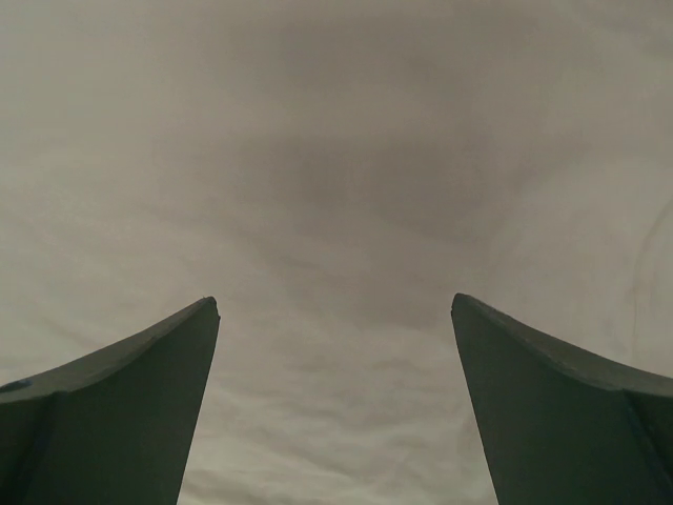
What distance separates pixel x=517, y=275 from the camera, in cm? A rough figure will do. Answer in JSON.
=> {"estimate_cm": 22}
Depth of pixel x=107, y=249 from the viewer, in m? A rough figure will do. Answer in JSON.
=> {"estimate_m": 0.26}
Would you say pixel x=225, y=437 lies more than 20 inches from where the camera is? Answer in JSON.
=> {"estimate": false}
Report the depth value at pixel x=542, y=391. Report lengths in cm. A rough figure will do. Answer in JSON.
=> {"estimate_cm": 9}
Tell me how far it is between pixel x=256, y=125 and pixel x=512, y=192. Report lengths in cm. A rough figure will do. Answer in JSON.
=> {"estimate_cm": 14}
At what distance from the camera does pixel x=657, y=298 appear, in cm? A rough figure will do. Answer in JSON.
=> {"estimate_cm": 21}
